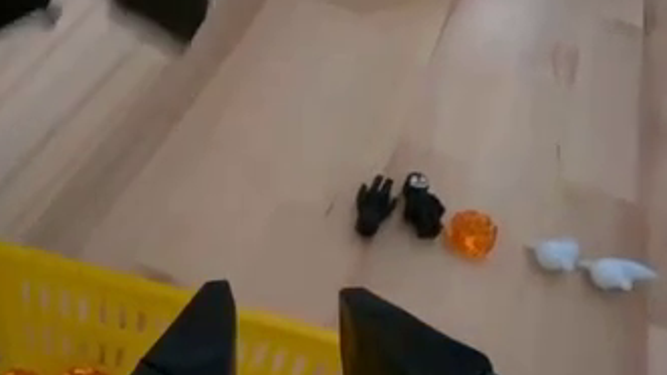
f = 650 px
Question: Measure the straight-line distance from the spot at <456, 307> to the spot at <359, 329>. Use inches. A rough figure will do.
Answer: 9 inches

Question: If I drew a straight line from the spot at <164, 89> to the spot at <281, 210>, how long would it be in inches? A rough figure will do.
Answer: 4 inches

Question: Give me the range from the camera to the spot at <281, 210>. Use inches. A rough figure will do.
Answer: 13 inches

